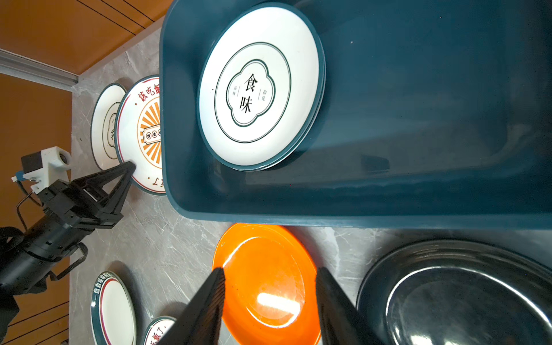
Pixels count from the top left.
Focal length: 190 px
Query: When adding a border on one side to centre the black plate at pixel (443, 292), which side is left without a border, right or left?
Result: Left
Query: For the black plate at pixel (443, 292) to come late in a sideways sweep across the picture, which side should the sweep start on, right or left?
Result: Left
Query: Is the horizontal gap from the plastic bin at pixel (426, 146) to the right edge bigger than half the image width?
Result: No
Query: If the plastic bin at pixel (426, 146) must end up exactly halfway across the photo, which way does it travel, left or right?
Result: Left
